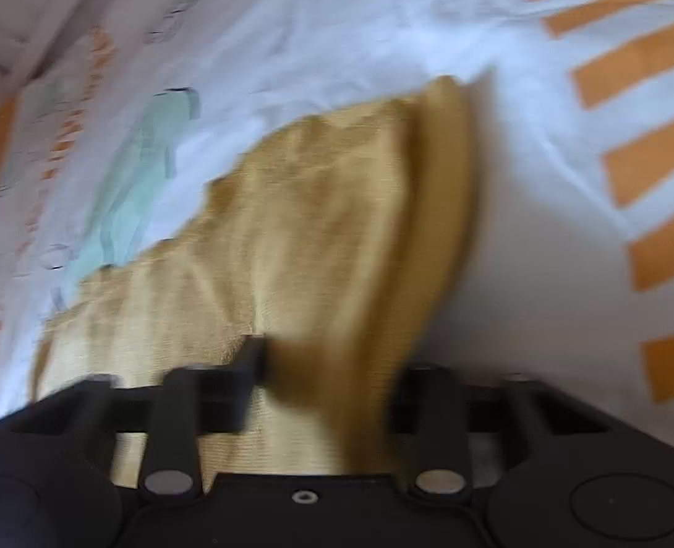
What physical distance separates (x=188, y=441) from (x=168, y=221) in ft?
0.826

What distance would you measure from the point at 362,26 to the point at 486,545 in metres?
0.248

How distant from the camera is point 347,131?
182 millimetres

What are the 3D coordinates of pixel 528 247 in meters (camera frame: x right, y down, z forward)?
(0.054, -0.007, 0.121)

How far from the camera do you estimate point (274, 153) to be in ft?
0.725

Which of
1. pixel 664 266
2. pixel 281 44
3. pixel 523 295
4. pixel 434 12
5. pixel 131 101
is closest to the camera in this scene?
pixel 664 266

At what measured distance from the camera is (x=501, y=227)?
0.129 metres

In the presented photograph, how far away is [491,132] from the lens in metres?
0.143

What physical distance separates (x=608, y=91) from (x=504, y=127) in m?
0.038

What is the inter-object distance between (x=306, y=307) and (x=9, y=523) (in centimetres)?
9.6

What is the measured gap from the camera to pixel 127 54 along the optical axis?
0.784 m

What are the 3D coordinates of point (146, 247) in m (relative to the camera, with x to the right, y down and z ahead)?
(-0.136, -0.018, 0.310)

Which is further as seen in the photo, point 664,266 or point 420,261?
point 420,261

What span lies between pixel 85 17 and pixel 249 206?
1238 mm

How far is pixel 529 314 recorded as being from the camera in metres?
0.115

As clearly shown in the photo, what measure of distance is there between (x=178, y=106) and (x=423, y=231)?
35.3 cm

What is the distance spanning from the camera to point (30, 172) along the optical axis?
0.803m

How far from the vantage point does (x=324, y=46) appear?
248 millimetres

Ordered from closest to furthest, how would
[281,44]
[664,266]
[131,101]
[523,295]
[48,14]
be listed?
[664,266] → [523,295] → [281,44] → [131,101] → [48,14]

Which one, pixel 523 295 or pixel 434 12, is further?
pixel 434 12

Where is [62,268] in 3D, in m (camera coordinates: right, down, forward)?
(-0.328, -0.002, 0.485)

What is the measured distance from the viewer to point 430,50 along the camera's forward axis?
0.599 ft

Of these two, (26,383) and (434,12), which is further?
(26,383)
